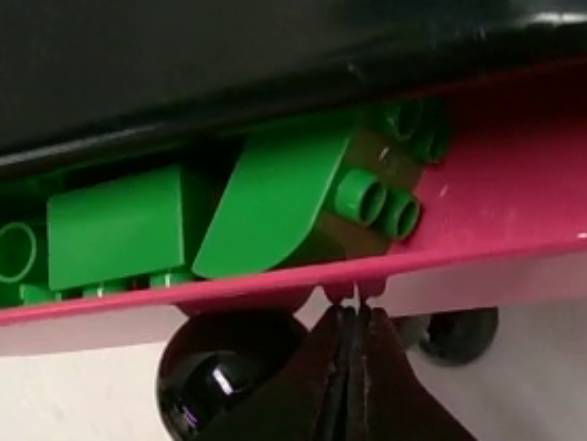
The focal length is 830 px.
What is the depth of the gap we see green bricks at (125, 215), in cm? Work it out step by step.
Actual size ≈ 1.9 cm
Edges: (118, 179), (137, 275)
Size in pixels = sqrt((137 - 118)^2 + (275 - 179)^2) = 98 px
Depth = focal length * actual size / size in pixels = 830 * 1.9 / 98 = 16.1 cm
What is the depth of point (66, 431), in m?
0.355
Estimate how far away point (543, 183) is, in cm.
14.5
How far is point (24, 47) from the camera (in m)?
0.139
